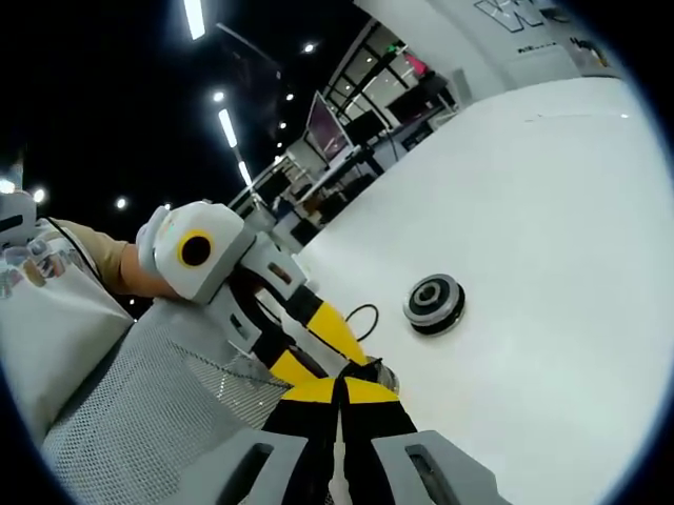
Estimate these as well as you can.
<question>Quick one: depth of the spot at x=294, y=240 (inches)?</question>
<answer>131.4 inches</answer>
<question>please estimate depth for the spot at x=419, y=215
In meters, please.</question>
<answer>0.274 meters</answer>
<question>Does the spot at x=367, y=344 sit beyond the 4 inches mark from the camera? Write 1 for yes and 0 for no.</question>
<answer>1</answer>
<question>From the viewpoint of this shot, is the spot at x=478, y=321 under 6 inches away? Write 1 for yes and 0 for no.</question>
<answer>1</answer>
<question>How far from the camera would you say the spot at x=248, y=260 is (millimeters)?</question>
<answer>168 millimeters</answer>
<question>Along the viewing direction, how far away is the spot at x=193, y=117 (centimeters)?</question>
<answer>171.5 centimeters</answer>
